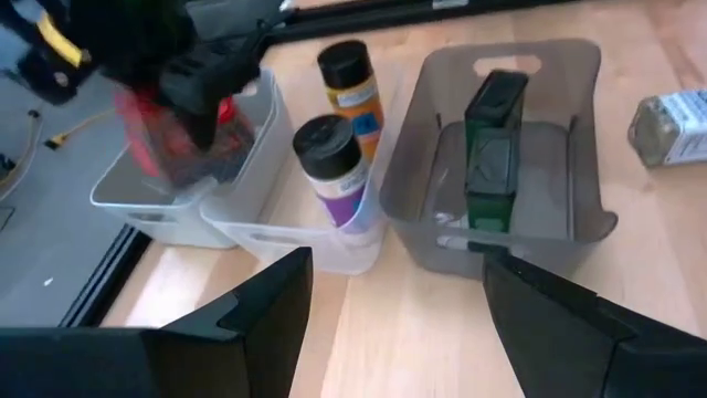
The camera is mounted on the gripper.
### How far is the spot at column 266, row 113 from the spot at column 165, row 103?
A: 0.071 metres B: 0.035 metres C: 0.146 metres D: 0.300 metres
C

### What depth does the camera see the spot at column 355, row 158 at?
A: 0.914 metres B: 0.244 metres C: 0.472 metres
B

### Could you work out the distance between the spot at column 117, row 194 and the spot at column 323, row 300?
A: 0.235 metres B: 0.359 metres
A

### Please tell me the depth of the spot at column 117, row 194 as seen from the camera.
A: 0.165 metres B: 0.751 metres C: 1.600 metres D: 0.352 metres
D

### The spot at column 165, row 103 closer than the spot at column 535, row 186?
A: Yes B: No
A

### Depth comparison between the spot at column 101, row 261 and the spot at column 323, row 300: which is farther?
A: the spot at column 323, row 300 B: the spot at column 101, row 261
B

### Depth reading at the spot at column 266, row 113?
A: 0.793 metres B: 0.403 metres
B

